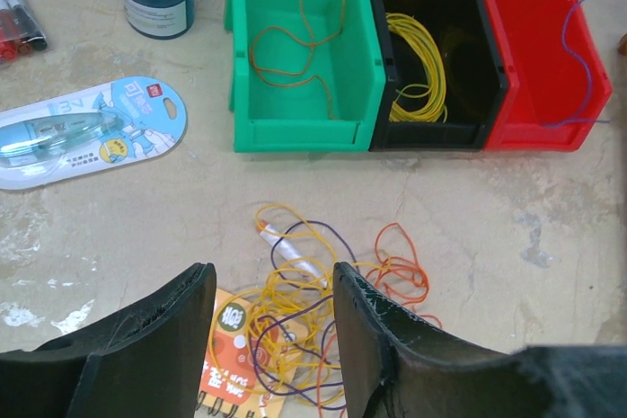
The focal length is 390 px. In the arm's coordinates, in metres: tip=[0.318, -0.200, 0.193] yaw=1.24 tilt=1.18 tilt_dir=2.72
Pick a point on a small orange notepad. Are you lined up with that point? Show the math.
Small orange notepad: pixel (230, 395)
Going straight down, the gripper lands at: (237, 307)
Error right in the picture ≈ -0.002 m
Error up in the picture ≈ -0.063 m
Picture right, in the arm's axes = (cos(yaw), sin(yaw)) = (cos(1.24), sin(1.24)) = (0.325, 0.946)
Picture up, in the arm's axes = (-sin(yaw), cos(yaw)) = (-0.946, 0.325)
Move = error right × picture right + error up × picture up = -0.002 × (0.325, 0.946) + (-0.063) × (-0.946, 0.325) = (0.059, -0.022) m
Target = tip + move = (0.318, -0.200) + (0.059, -0.022) = (0.377, -0.222) m
Length of the move = √(0.059² + (-0.022)²) = 0.063 m
Lined up (within 0.02 m)? 0.063 ≥ 0.02, so no
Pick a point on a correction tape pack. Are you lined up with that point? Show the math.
Correction tape pack: pixel (103, 128)
Going straight down, the gripper lands at: (237, 307)
Error right in the picture ≈ -0.117 m
Error up in the picture ≈ 0.142 m
Picture right, in the arm's axes = (cos(yaw), sin(yaw)) = (cos(1.24), sin(1.24)) = (0.325, 0.946)
Picture up, in the arm's axes = (-sin(yaw), cos(yaw)) = (-0.946, 0.325)
Move = error right × picture right + error up × picture up = -0.117 × (0.325, 0.946) + 0.142 × (-0.946, 0.325) = (-0.172, -0.065) m
Target = tip + move = (0.318, -0.200) + (-0.172, -0.065) = (0.146, -0.265) m
Length of the move = √((-0.172)² + (-0.065)²) = 0.184 m
Lined up (within 0.02 m)? 0.184 ≥ 0.02, so no
